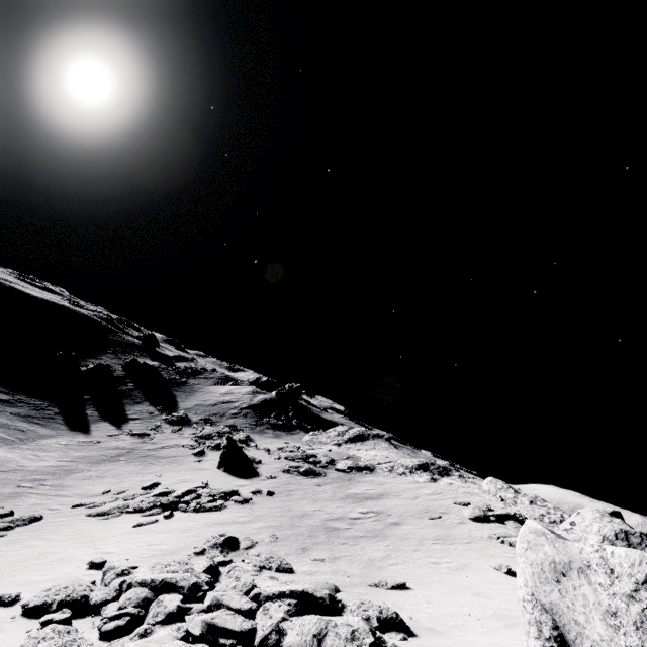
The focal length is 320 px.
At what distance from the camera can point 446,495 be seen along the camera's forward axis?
784 inches

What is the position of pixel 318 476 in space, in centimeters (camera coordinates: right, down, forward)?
(-33, 1096, 2314)

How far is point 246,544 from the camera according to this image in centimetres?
1123

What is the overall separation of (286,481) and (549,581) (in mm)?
18923

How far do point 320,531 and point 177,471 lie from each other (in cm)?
1476

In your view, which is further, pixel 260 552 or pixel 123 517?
pixel 123 517

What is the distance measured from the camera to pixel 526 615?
470 cm

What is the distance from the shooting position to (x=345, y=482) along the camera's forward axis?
72.3 ft

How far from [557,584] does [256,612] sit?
545 centimetres

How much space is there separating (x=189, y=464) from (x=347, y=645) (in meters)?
23.9

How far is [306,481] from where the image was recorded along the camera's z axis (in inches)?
855

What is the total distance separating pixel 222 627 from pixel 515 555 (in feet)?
37.5

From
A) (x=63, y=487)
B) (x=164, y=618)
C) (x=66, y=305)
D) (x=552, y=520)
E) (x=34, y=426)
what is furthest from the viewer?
(x=66, y=305)

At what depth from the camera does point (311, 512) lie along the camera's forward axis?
624 inches

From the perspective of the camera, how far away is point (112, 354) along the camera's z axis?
5431 centimetres

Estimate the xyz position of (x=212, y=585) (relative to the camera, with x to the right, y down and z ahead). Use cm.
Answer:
(-285, 675, 833)

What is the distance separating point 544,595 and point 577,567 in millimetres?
671

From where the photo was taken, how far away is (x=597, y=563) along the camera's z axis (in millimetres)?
4121

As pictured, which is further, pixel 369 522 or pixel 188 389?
pixel 188 389

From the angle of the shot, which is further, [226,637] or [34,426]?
[34,426]

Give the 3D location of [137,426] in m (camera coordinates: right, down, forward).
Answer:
(-19.39, 10.72, 33.81)

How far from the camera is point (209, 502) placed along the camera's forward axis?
55.0 feet

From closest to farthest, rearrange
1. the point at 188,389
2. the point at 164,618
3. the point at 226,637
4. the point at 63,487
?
1. the point at 226,637
2. the point at 164,618
3. the point at 63,487
4. the point at 188,389
